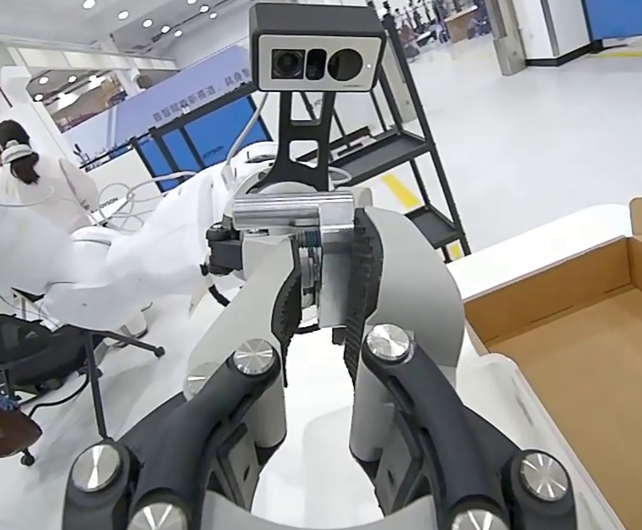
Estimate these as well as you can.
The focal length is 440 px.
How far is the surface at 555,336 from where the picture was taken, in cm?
48.9 cm

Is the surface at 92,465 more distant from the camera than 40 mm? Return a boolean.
True

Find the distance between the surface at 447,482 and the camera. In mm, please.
67 mm

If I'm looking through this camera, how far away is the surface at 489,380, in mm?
371 mm

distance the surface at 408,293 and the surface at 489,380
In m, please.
0.306 m

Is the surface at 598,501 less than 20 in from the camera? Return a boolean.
True

